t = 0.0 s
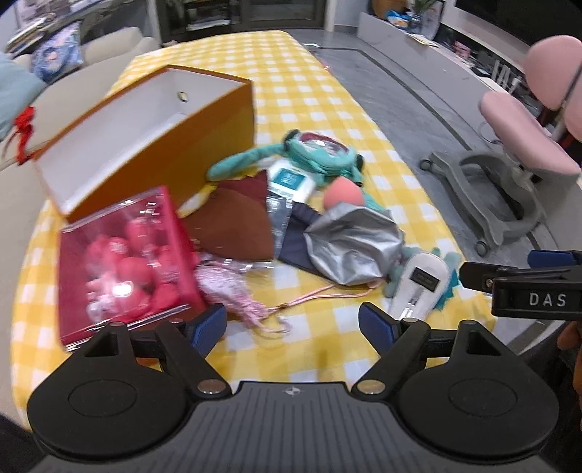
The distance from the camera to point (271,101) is 0.500 metres.
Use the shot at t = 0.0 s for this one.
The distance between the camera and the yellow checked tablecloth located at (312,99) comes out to 0.513 metres.
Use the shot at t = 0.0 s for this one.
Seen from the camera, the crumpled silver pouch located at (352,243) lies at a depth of 0.291 metres.
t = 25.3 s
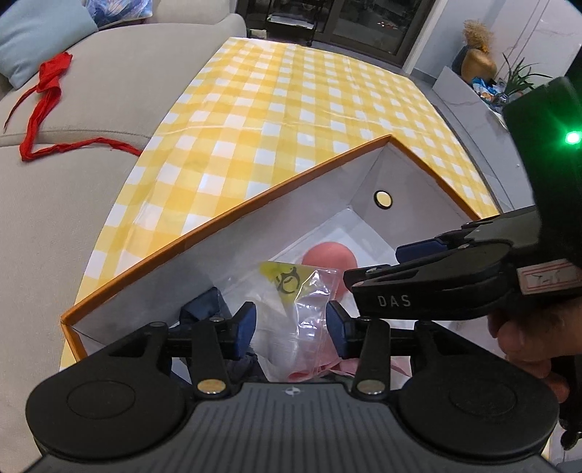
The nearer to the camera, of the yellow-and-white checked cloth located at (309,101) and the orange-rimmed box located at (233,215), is the orange-rimmed box.
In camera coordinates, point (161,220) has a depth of 0.256 metres.
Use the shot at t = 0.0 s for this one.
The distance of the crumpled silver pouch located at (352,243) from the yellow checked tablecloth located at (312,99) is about 0.378 metres.
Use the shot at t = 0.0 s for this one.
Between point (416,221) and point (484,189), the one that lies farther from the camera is point (484,189).
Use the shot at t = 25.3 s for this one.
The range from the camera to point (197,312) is 0.193 metres.
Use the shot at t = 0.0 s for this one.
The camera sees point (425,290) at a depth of 0.267 metres.
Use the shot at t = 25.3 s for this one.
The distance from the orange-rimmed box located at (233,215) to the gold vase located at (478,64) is 2.490 metres.
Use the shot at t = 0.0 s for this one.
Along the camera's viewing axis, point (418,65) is 1.515 metres out.
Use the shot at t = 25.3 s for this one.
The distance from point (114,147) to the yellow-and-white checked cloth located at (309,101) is 0.342 metres.
